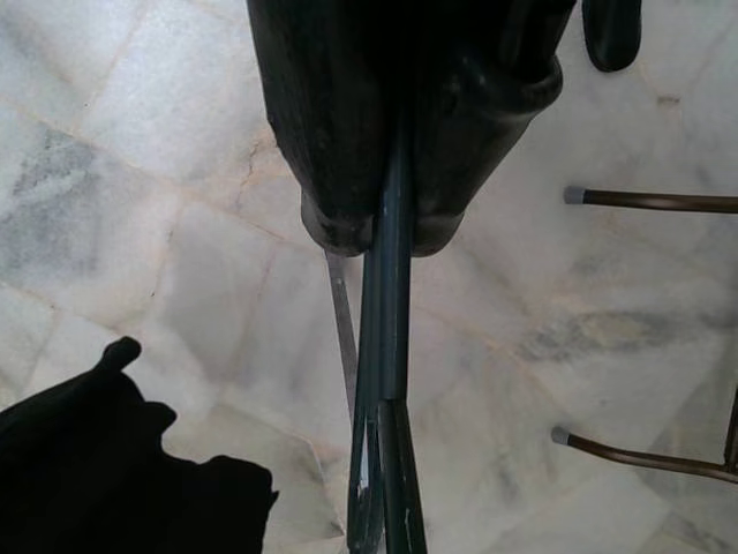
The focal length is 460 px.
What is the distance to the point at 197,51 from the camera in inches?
22.90

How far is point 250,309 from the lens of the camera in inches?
26.52

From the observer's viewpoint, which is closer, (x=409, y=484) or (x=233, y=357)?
(x=409, y=484)

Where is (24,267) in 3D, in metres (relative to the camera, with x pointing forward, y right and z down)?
(0.643, -0.492, -0.020)

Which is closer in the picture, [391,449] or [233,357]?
[391,449]

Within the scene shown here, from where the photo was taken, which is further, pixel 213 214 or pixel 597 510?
pixel 597 510

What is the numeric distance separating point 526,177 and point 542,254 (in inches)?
4.55

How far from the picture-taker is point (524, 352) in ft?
2.341

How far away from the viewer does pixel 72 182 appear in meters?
0.617

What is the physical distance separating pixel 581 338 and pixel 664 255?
0.171 m

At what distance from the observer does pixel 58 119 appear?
59.6cm

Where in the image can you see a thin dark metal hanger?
(386, 463)

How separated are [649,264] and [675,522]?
51.3cm

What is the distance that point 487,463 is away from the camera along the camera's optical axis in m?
0.771

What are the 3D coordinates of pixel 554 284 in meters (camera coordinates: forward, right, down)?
(0.684, 0.272, 0.004)

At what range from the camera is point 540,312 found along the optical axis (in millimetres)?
696

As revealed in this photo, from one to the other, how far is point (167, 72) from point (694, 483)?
107.4 cm

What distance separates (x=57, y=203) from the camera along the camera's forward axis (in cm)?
62.3
